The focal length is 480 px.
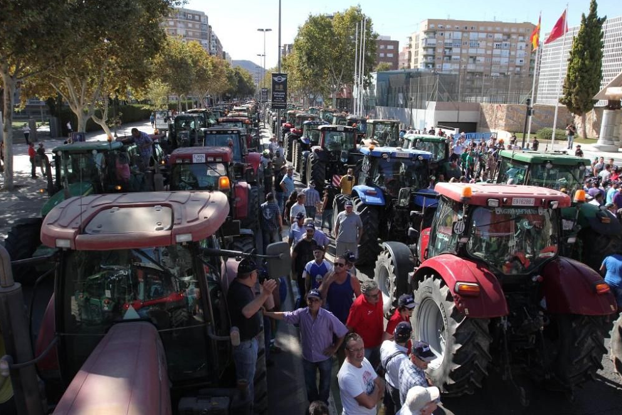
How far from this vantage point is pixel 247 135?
16425mm

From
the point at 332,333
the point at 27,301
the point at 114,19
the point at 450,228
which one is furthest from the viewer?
the point at 114,19

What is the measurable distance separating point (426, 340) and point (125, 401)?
12.4 ft

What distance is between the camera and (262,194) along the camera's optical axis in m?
12.7

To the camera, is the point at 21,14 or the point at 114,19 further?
the point at 114,19

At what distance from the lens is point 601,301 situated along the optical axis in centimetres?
479

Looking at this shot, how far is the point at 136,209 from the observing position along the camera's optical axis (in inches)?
138

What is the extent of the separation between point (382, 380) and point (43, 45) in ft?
46.6

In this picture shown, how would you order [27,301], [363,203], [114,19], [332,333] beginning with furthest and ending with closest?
[114,19], [363,203], [27,301], [332,333]

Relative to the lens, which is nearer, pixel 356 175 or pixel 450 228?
pixel 450 228

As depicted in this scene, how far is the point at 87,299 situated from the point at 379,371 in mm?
2833

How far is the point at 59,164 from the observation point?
33.0 ft

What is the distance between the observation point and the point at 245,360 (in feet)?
13.3

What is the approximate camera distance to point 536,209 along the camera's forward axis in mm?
5161

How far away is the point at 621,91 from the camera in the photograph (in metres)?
27.1

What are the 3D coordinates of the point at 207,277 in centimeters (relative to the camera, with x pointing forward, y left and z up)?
(385, 82, -56)

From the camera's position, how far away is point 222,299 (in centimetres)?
416

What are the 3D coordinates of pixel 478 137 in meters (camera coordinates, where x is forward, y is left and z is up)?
(29.41, -10.18, 4.26)

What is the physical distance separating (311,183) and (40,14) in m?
8.95

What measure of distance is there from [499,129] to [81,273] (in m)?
35.3

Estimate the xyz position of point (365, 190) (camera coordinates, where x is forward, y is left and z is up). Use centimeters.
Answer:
(954, -107, 33)

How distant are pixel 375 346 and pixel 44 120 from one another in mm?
46757

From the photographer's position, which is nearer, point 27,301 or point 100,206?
point 100,206
